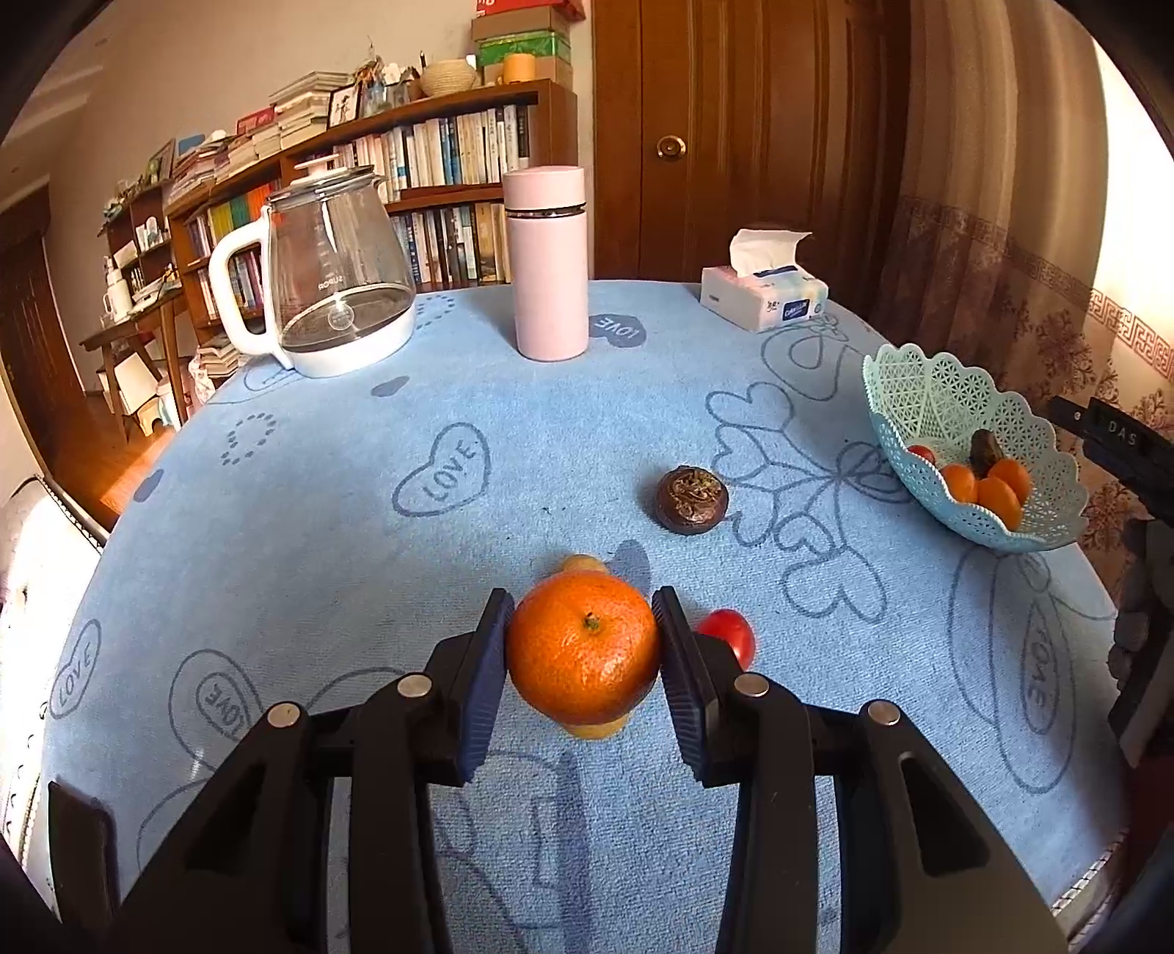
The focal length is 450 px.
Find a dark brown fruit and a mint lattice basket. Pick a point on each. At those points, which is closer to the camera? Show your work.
Dark brown fruit: at (691, 498), depth ≈ 22.7 cm
Mint lattice basket: at (946, 412), depth ≈ 29.5 cm
Comparison: 22.7 < 29.5
Closer to the camera: dark brown fruit
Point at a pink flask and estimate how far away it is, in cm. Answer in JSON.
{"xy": [549, 264], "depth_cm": 31.9}
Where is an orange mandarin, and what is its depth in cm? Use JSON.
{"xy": [582, 646], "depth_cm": 9.4}
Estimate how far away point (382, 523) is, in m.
0.236
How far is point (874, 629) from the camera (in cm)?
18.3
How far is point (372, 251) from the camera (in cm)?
34.7
